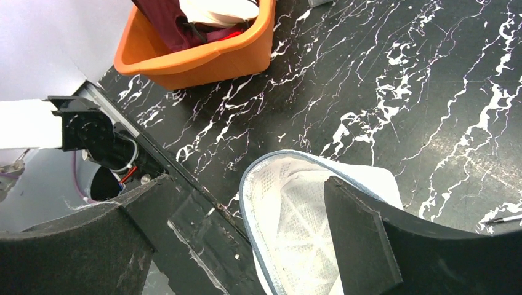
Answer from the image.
- the bin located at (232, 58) distance (gripper tips): 29.7 cm
